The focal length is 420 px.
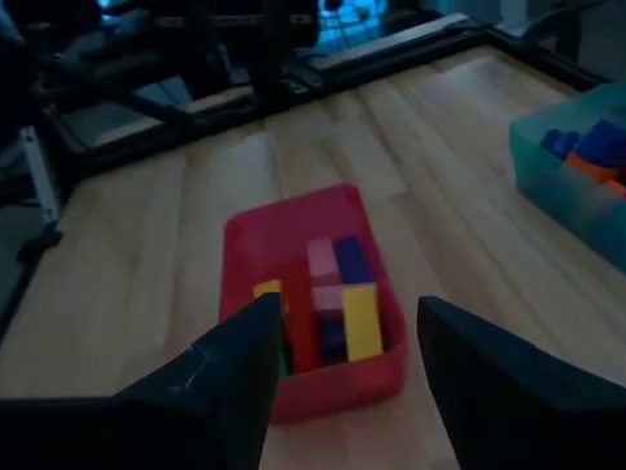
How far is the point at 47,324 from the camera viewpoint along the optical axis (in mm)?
456

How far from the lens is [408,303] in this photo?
13.92 inches

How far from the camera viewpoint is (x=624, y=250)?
1.009ft

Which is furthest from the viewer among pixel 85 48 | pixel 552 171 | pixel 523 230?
pixel 85 48

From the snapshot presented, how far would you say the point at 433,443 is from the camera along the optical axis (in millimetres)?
268

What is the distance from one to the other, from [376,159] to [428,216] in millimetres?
130

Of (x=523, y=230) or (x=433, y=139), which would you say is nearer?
(x=523, y=230)

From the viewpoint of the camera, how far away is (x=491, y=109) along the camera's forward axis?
0.55 metres

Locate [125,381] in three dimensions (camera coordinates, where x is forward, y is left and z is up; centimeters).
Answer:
(36.8, 16.4, -12.8)

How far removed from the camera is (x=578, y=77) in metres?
0.53

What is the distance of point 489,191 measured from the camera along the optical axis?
42.9 cm

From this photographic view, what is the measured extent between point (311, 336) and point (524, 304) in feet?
0.55

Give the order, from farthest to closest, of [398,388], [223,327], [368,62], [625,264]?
[368,62]
[625,264]
[398,388]
[223,327]

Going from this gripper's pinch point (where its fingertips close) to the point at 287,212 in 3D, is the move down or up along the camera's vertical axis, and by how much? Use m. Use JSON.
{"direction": "up", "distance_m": 0.040}

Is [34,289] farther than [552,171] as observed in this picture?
Yes

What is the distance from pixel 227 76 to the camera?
3.228 ft

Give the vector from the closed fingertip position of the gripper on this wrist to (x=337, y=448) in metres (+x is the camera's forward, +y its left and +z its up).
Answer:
(0.172, -0.005, -0.123)

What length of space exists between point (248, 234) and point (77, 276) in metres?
0.25

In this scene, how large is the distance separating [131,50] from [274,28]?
698 mm

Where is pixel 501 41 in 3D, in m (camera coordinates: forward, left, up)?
(0.662, -0.296, 0.304)

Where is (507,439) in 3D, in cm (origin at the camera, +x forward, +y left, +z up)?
(6.7, -3.1, -3.2)

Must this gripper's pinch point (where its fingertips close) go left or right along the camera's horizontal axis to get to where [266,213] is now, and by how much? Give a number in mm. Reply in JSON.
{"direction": "left", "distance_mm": 54}

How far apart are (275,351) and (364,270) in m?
0.27

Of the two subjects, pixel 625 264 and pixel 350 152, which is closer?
pixel 625 264

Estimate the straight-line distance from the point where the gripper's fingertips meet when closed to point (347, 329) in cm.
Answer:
20.0

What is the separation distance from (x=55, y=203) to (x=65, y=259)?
0.14 metres

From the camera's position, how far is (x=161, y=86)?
1.01 m
